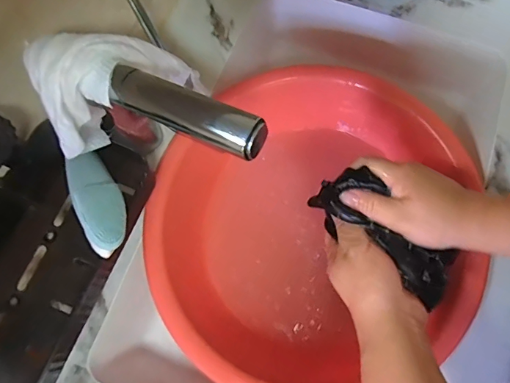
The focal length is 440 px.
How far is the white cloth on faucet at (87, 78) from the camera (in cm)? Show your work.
Edges: (56, 134), (196, 71)
Real size ≈ 12.7 cm
Size in pixels = √((196 − 56)² + (134 − 71)²) = 154 px
Depth = focal length × real size ÷ size in pixels = 440 × 12.7 ÷ 154 = 36.3 cm
